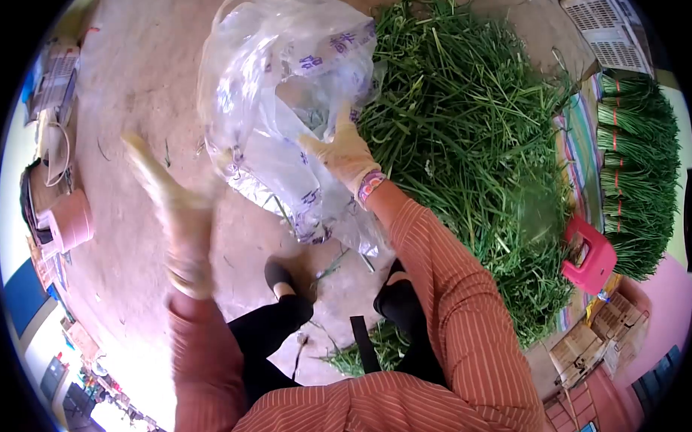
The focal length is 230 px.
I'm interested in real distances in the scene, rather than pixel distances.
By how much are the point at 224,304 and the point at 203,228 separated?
779 millimetres

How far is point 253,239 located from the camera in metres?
0.686

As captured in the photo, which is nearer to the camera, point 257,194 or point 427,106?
point 427,106

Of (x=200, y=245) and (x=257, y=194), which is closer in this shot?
(x=200, y=245)

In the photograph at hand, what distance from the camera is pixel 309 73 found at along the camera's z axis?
0.339 m

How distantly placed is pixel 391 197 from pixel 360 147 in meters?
0.087

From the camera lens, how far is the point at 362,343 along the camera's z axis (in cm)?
36.5

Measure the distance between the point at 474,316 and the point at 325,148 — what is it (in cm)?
28.8

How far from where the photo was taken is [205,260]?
19.9cm

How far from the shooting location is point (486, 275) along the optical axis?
0.806 feet

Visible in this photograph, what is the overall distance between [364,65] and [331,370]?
1151 millimetres

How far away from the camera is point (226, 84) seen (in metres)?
0.196

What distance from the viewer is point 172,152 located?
586 millimetres

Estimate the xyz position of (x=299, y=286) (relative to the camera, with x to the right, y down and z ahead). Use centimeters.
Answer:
(-15.0, 22.6, 70.2)

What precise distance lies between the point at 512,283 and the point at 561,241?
26.5 cm

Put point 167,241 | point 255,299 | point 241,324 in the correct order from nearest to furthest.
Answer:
point 167,241 → point 241,324 → point 255,299

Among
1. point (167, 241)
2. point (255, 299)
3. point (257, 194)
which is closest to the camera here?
point (167, 241)

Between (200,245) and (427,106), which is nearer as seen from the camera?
(200,245)

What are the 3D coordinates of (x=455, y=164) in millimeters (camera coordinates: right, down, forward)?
(283, -134, 539)

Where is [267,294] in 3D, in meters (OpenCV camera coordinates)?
(-0.281, 0.280, 0.757)

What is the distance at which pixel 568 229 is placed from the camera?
57.1 centimetres

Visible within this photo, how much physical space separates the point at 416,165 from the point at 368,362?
0.470 m

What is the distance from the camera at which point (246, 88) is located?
201 mm
